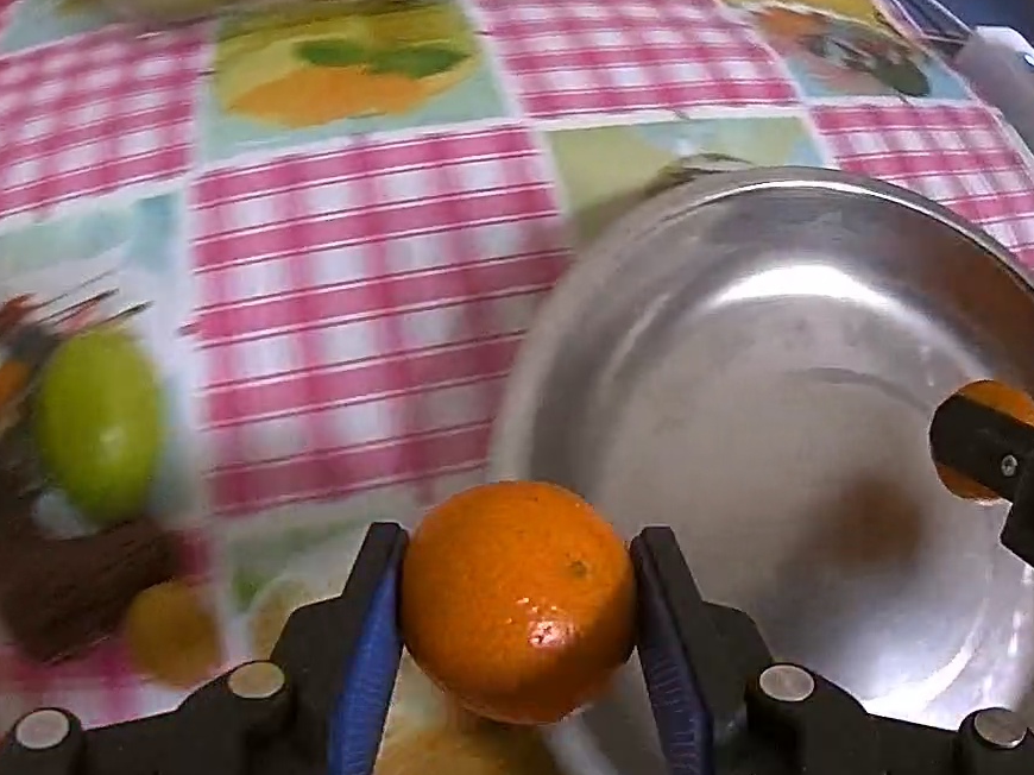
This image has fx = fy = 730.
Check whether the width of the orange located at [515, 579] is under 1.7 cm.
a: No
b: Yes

a

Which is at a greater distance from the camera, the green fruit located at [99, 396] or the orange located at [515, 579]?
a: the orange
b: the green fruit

b

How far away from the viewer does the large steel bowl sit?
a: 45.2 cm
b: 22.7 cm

b

